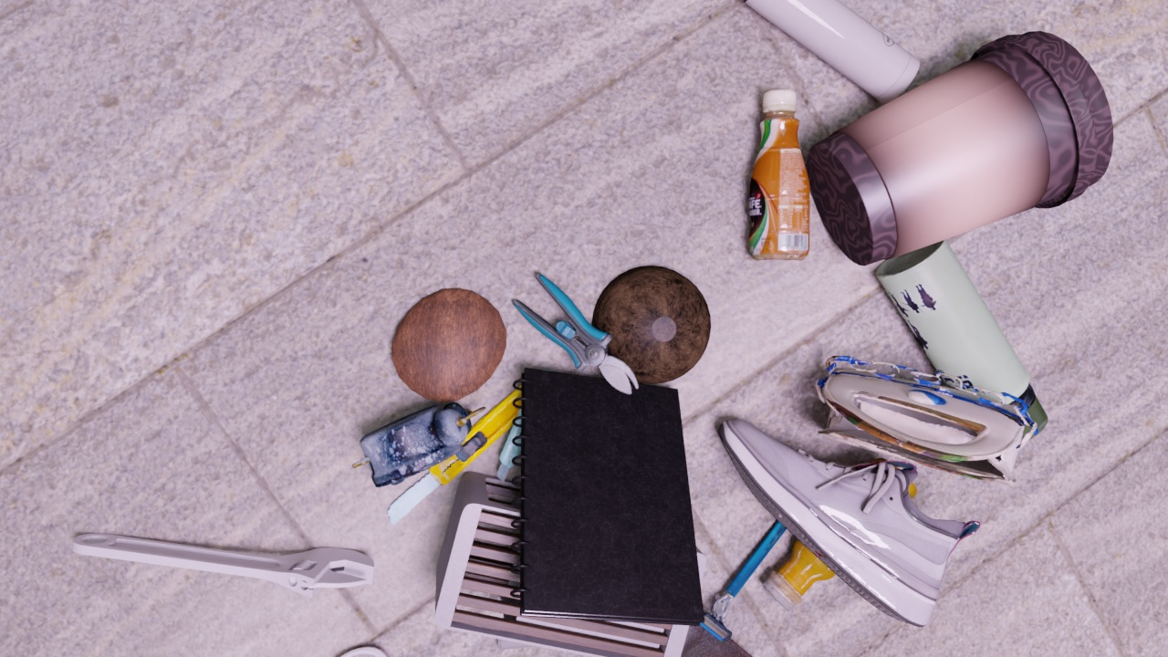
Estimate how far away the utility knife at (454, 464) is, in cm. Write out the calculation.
Edges: (388, 516), (520, 396)
True span across the view: about 17.8 cm
Span in the image = sqrt((520 - 388)^2 + (516 - 396)^2) = 178 px
Focal length: about 840 px
Depth = focal length * true span / span in the image = 840 * 17.8 / 178 = 84.0 cm
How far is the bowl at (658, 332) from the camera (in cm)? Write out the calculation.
Edges: (591, 323), (711, 323)
True span across the view: about 11.8 cm
Span in the image = 711 - 591 = 120 px
Depth = focal length * true span / span in the image = 840 * 11.8 / 120 = 82.6 cm
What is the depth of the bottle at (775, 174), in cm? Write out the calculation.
Edges: (779, 89), (778, 259)
True span across the view: about 17.0 cm
Span in the image = sqrt((779 - 778)^2 + (259 - 89)^2) = 170 px
Depth = focal length * true span / span in the image = 840 * 17.0 / 170 = 84.0 cm
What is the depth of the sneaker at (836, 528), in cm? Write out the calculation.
Edges: (722, 420), (936, 601)
True span across the view: about 27.6 cm
Span in the image = sqrt((936 - 722)^2 + (601 - 420)^2) = 280 px
Depth = focal length * true span / span in the image = 840 * 27.6 / 280 = 82.8 cm
